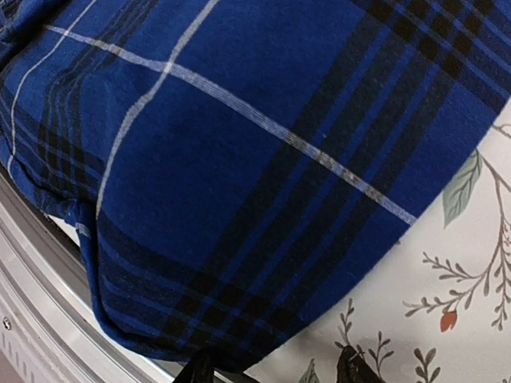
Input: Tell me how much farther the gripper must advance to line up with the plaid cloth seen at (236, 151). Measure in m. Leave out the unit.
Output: 0.011
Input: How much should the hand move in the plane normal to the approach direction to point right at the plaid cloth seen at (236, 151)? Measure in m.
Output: left by 0.010 and up by 0.068
